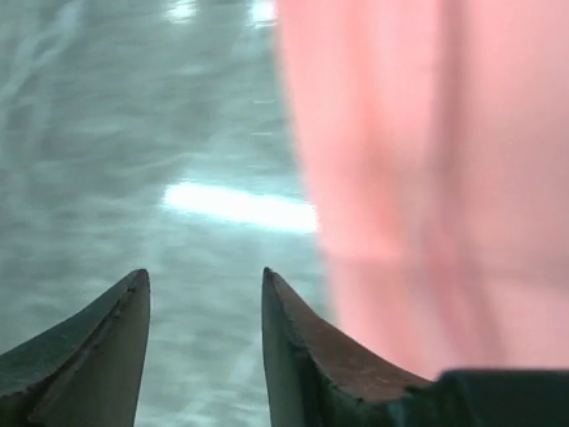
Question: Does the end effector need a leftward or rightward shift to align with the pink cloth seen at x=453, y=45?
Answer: Right.

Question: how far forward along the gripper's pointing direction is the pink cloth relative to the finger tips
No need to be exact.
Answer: Around 10cm.

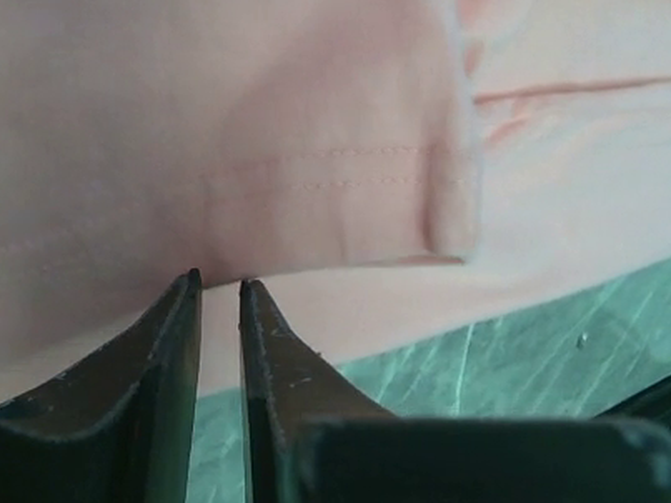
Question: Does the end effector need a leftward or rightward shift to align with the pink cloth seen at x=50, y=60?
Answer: Left.

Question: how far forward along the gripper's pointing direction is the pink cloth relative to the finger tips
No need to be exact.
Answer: Around 2cm.

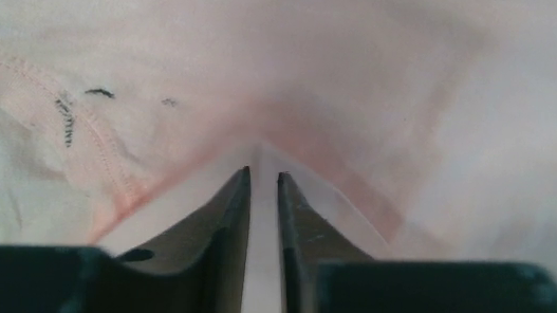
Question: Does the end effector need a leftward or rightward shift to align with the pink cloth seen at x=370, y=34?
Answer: Right.

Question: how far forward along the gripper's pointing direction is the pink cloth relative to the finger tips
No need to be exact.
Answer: Around 9cm.

